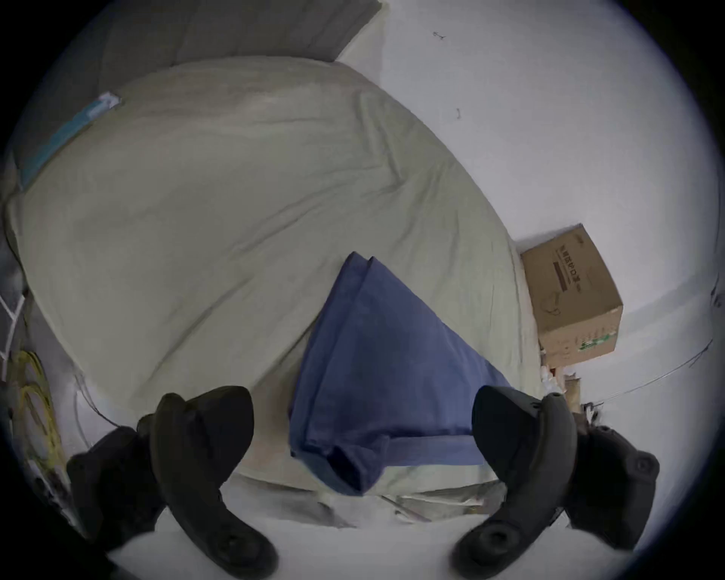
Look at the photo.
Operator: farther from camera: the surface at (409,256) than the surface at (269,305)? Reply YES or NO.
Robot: YES
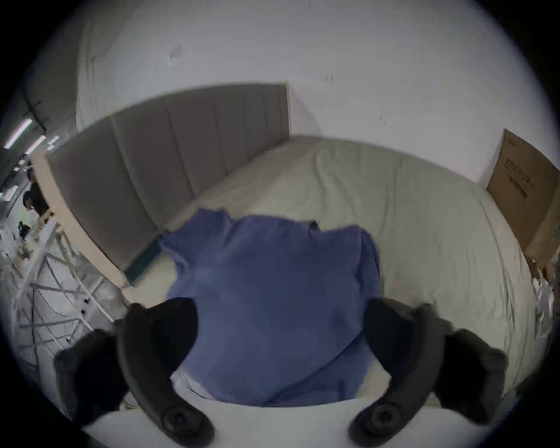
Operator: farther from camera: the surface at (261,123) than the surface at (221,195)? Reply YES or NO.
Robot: YES
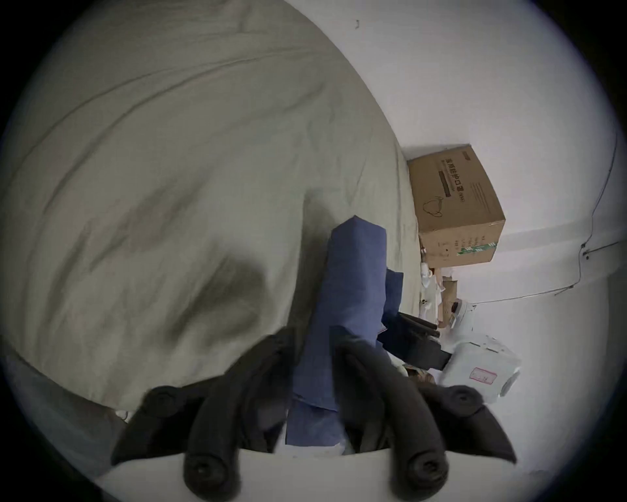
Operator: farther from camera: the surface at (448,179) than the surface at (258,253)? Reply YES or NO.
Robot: YES
